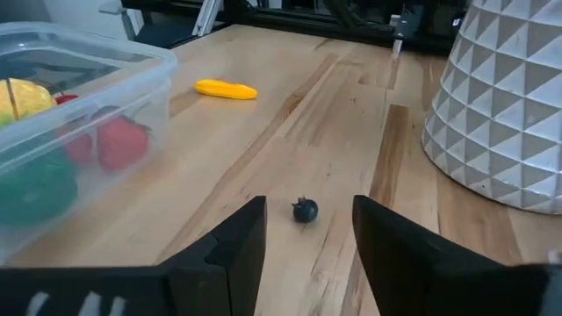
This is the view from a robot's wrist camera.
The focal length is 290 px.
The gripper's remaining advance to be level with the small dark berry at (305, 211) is 0.05 m.
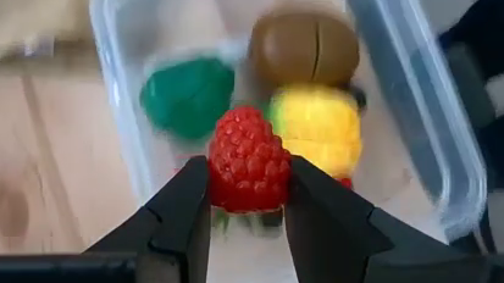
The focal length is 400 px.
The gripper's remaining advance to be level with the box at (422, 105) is 0.11 m.
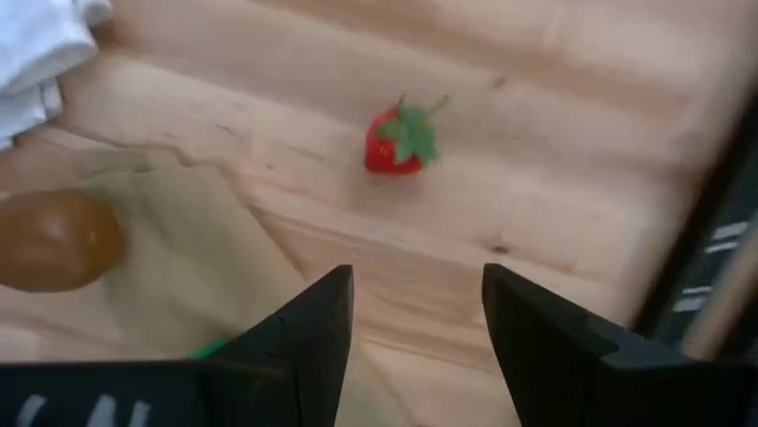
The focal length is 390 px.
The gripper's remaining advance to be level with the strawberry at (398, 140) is 0.08 m.
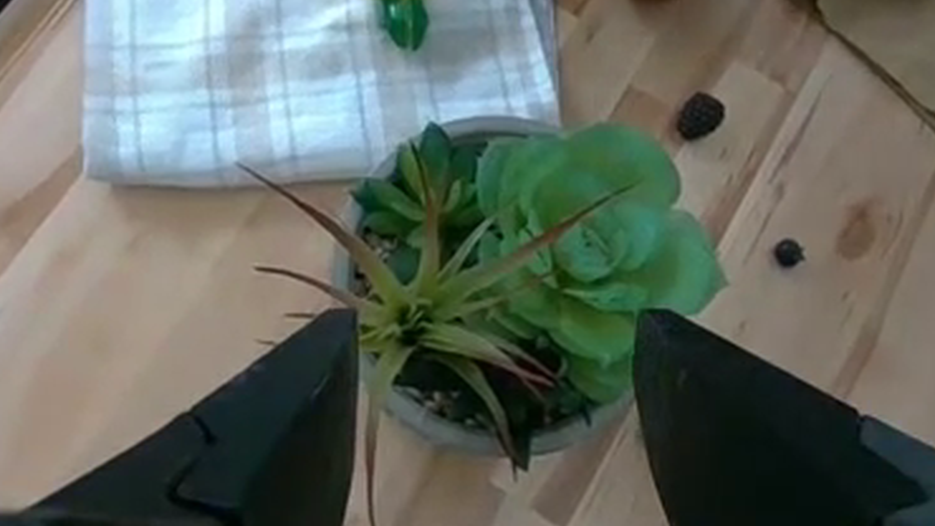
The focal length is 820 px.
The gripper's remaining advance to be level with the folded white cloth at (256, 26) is 0.35 m.
